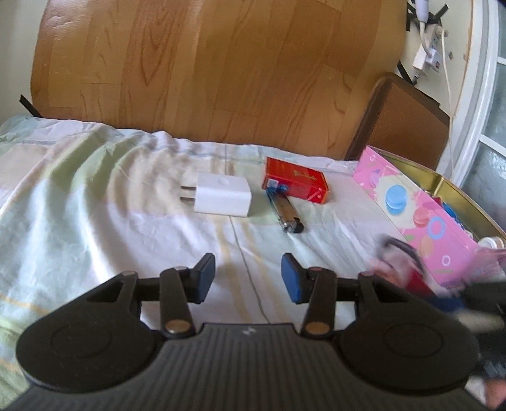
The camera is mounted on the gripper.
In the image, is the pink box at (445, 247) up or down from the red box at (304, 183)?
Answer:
down
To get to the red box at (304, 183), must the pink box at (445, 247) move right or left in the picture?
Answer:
left
